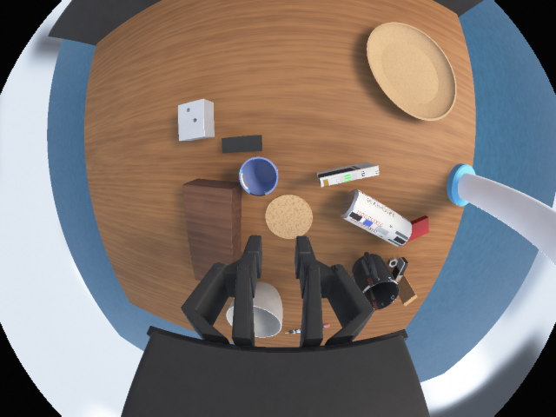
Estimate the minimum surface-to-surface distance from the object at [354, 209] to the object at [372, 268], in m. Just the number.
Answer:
0.034
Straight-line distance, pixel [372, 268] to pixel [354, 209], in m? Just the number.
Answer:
0.107
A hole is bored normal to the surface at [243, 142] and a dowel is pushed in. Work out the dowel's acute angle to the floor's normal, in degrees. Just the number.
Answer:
0
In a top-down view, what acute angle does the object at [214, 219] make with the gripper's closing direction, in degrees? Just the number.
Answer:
85
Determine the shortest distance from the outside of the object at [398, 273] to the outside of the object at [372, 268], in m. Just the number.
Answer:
0.029
